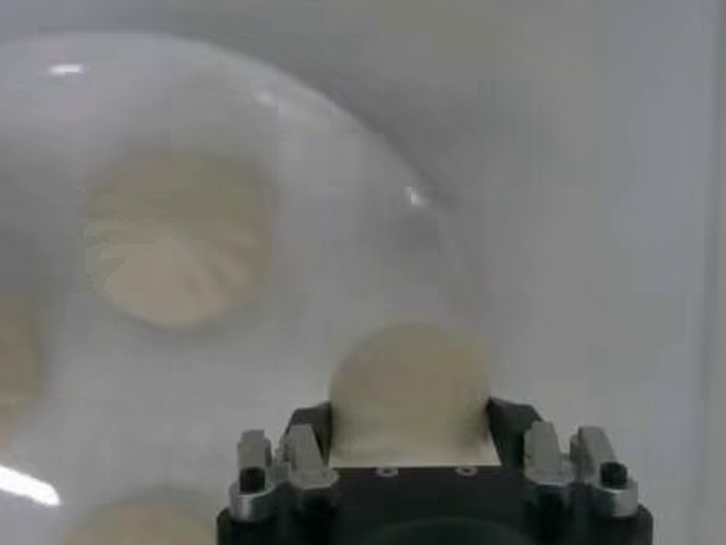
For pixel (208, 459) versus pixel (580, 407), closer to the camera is pixel (208, 459).
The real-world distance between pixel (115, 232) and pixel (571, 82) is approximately 11.1in.
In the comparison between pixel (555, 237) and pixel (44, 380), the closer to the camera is pixel (44, 380).
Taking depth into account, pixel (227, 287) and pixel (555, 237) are 7.9in apart.
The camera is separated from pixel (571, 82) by 13.6in.
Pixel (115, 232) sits 10.1in from the camera.
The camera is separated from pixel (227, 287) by 10.7in.
